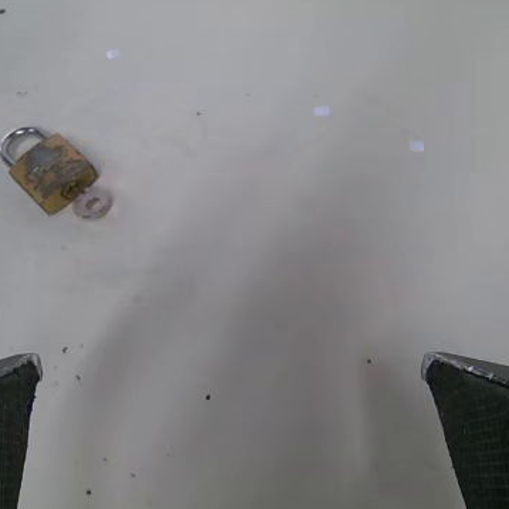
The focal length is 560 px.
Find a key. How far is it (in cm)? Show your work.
Location: (91, 204)
Edge pixels: (79, 217), (109, 191)
Size in pixels = √((109 - 79)² + (217 - 191)²) = 40 px
Real size ≈ 1.2 cm
Distance from the camera = focal length × real size / size in pixels = 560 × 1.2 / 40 = 16.8 cm
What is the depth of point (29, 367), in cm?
9.8
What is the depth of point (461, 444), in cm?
9.0
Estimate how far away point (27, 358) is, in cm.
9.9
